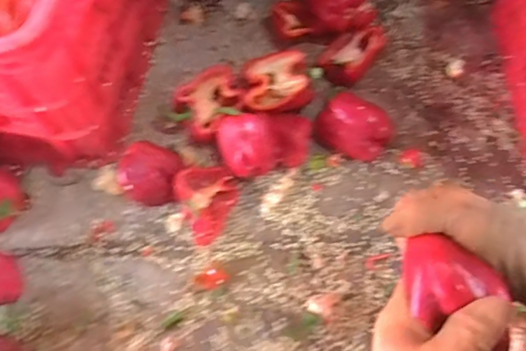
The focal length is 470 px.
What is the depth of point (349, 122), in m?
0.625
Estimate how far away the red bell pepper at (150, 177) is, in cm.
60.8
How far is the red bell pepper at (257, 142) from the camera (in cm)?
62.5
